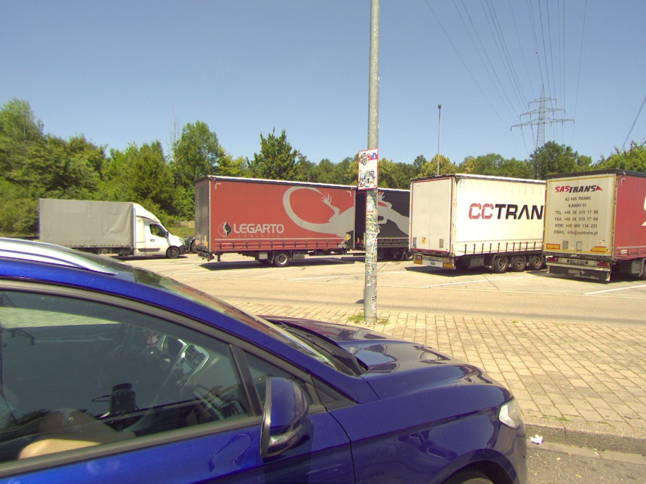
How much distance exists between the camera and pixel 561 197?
15.8 metres

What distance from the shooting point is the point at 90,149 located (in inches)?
1727

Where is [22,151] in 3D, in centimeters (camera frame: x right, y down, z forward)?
(-3220, -930, 4228)

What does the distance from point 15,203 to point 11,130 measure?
17.5 meters

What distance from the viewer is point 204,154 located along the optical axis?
4100 centimetres

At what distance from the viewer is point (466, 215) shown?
16268 millimetres

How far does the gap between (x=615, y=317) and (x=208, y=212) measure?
47.5ft

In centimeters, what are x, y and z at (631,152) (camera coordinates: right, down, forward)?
(2947, -824, 3839)

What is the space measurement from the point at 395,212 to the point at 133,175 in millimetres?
25954

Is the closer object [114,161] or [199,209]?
[199,209]

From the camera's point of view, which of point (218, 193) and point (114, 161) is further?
point (114, 161)

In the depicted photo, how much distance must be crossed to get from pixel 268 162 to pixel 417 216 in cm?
2870

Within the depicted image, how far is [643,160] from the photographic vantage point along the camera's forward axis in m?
36.8

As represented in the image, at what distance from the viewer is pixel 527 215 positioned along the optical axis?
60.5 feet

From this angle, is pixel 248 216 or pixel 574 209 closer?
pixel 574 209

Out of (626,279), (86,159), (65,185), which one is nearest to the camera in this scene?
(626,279)

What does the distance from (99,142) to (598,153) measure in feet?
174

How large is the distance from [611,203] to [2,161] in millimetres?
52840

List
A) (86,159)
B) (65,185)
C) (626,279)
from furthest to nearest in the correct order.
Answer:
(86,159) > (65,185) > (626,279)

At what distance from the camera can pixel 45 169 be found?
35.9 metres

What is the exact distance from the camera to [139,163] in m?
36.9

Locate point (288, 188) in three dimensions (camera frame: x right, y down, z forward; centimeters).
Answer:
(-165, -250, 1918)

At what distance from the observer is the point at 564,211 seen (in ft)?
51.4
